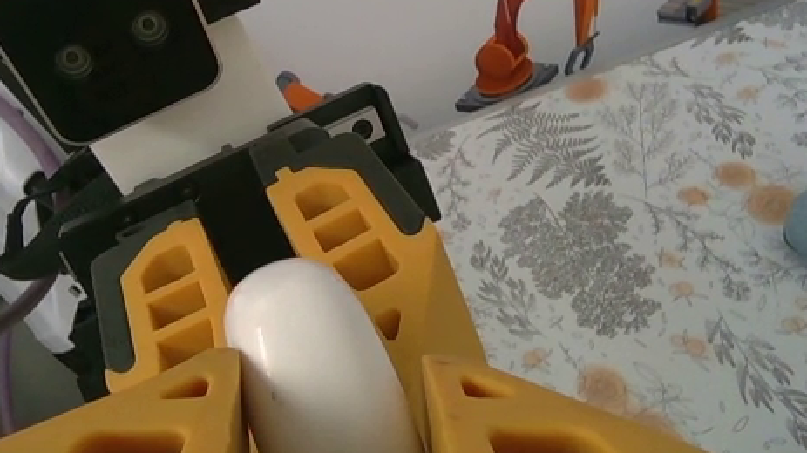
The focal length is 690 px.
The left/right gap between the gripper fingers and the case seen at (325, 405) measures 0.2 cm to the left.
